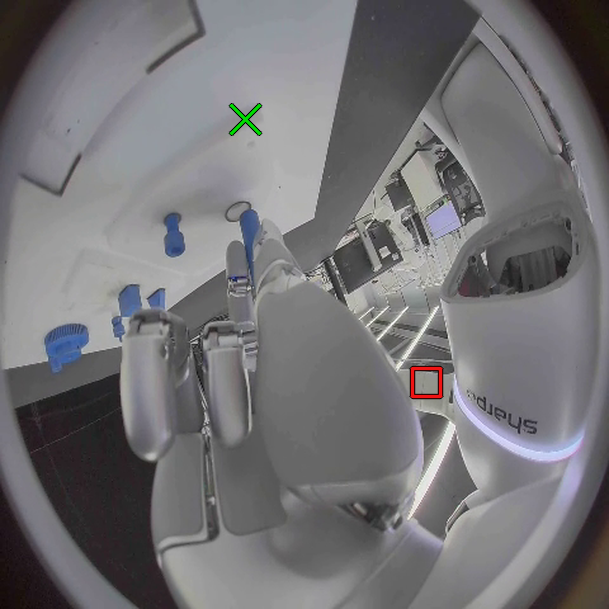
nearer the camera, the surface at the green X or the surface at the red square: The surface at the green X
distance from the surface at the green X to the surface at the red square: 0.545m
